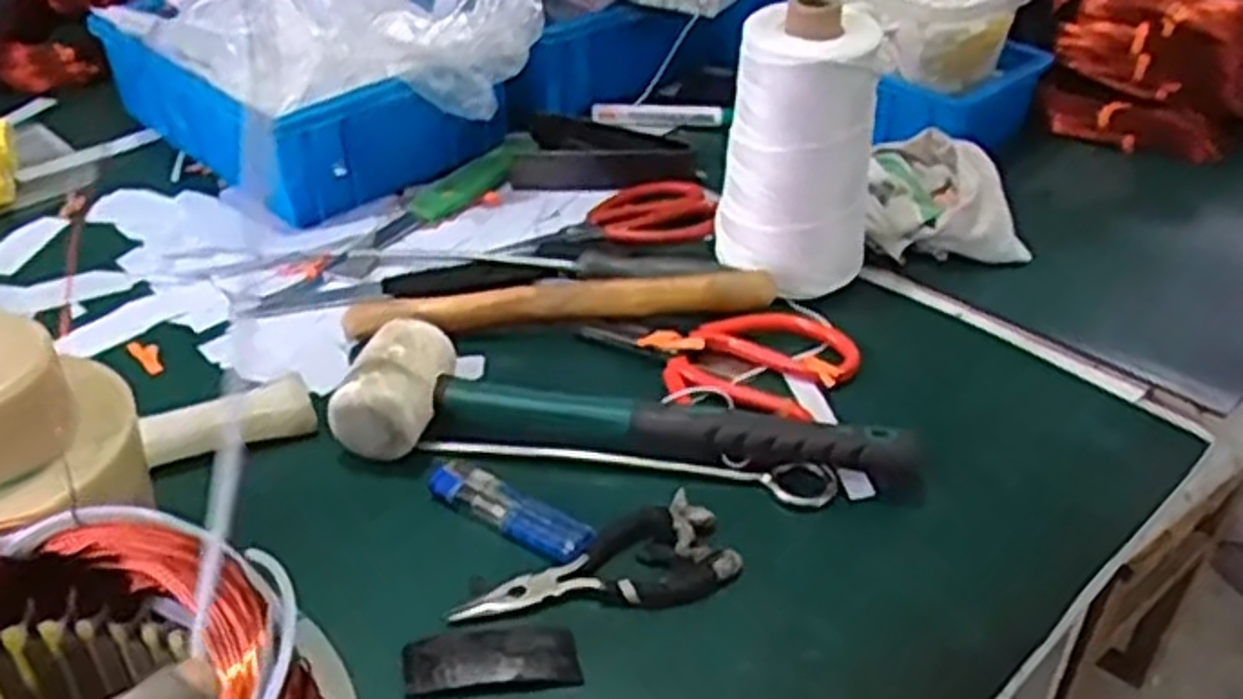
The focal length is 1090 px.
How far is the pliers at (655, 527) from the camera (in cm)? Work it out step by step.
Opposite edges: (451, 623), (693, 504)
True size across the view ≈ 12.2 cm
Size in pixels = √((693 - 451)² + (623 - 504)²) = 270 px
Distance = focal length × true size / size in pixels = 1090 × 12.2 / 270 = 49.3 cm
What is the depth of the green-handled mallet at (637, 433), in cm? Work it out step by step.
Opposite edges: (340, 385), (919, 449)
True size across the view ≈ 29.5 cm
Size in pixels = √((919 - 340)² + (449 - 385)²) = 583 px
Distance = focal length × true size / size in pixels = 1090 × 29.5 / 583 = 55.2 cm
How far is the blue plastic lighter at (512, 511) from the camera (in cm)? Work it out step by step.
Opposite edges: (431, 469), (584, 551)
True size across the view ≈ 8.2 cm
Size in pixels = √((584 - 431)² + (551 - 469)²) = 174 px
Distance = focal length × true size / size in pixels = 1090 × 8.2 / 174 = 51.4 cm
